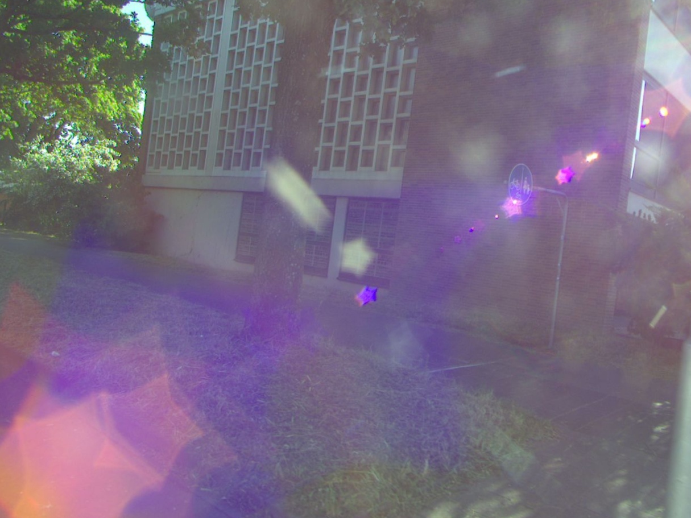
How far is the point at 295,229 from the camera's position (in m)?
6.00

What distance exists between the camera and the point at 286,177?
233 inches

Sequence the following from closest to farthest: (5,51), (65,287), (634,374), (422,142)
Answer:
(634,374) < (65,287) < (422,142) < (5,51)

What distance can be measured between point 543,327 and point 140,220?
17.5 meters

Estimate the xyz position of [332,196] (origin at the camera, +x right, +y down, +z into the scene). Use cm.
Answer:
(-34, -176, 1658)

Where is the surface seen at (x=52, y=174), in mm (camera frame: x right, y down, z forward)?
(-13008, -3638, 27303)

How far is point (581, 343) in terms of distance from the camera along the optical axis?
921cm

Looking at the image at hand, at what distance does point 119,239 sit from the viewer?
78.5 ft

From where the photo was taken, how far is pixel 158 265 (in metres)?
18.6

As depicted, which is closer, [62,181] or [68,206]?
[68,206]

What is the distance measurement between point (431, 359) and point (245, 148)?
14.0 m

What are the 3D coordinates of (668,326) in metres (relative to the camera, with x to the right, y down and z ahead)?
(5.65, 1.14, 9.18)

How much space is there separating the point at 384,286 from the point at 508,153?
15.5 feet

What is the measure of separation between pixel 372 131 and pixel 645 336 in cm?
935

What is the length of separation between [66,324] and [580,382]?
6.35 meters

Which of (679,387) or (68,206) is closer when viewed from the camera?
(679,387)

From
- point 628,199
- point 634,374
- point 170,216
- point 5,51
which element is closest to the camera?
point 634,374

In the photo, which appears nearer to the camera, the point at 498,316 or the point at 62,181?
the point at 498,316

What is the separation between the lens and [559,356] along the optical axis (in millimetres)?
8811

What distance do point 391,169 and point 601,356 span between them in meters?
8.01

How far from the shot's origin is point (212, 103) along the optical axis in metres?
21.6

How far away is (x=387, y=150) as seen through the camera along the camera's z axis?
50.9 ft

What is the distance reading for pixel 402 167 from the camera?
14723mm
